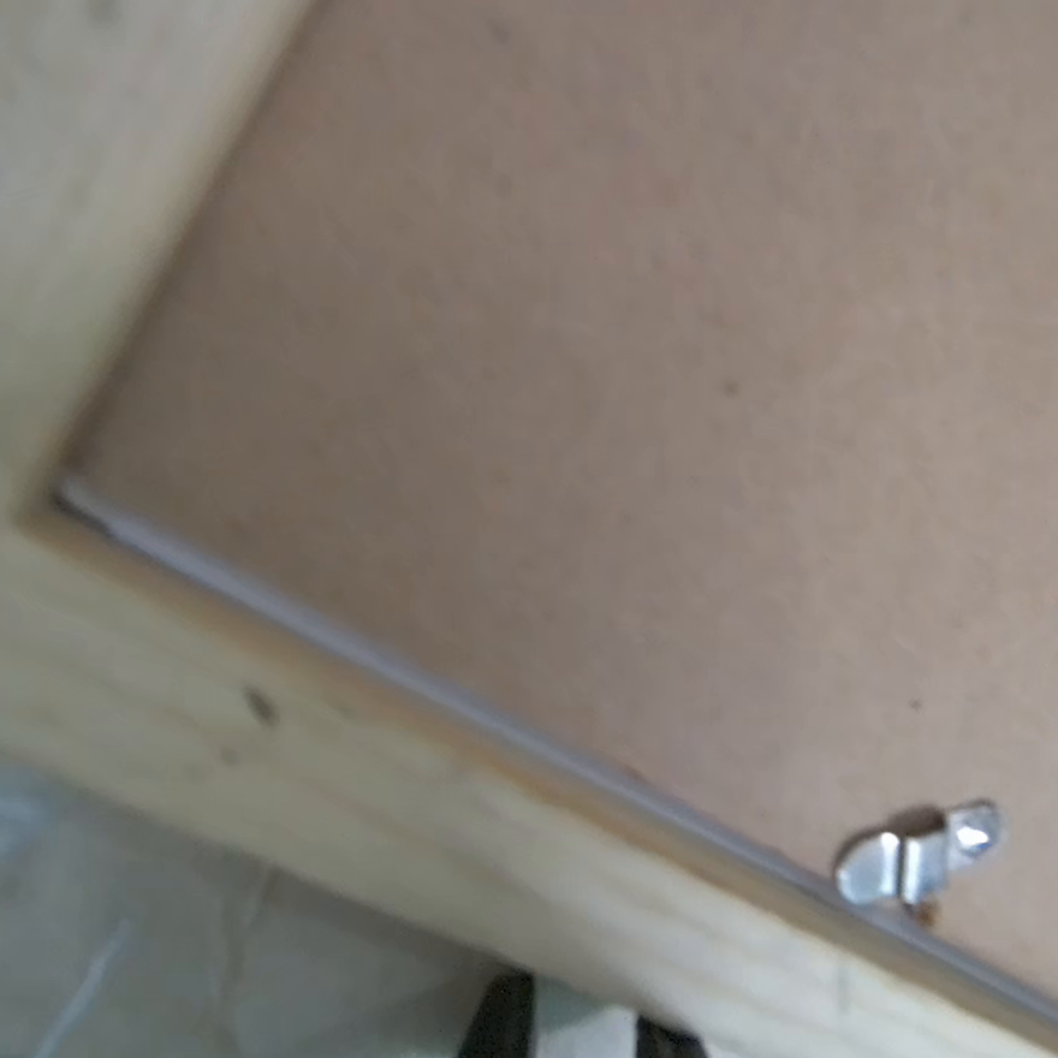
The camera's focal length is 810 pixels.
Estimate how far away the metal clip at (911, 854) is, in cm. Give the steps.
Physical size ≈ 1.6 cm
Edge pixels: (863, 909), (953, 807)
Apparent size = √((953 − 863)² + (909 − 807)²) = 136 px
Depth = focal length × physical size / apparent size = 810 × 1.6 / 136 = 9.5 cm
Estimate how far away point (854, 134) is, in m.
0.08
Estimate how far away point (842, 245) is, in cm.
8.1
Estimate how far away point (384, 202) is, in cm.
6.9
